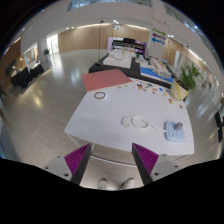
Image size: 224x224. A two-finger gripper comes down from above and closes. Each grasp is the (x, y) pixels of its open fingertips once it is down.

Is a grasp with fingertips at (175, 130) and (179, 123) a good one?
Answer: Yes

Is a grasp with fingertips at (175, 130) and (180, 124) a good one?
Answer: Yes

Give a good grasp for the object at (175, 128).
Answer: [[175, 121], [180, 132]]

